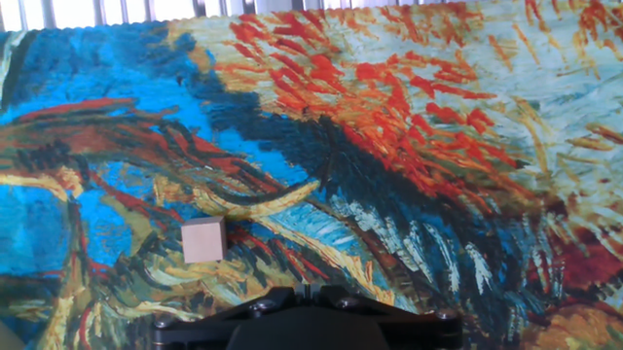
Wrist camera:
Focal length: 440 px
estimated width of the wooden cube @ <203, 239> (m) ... 0.033
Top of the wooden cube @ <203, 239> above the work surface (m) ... 0.027
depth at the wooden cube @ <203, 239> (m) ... 0.344
